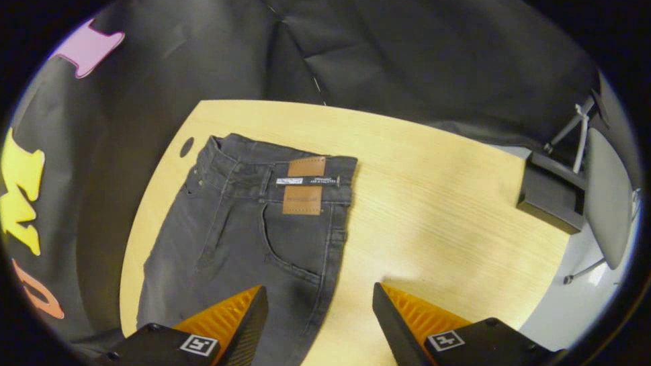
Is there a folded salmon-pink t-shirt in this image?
nope
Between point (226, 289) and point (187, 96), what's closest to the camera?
point (226, 289)
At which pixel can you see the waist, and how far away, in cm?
(279, 168), 24 cm
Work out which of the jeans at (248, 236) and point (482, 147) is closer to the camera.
point (482, 147)
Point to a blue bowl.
blue bowl not found
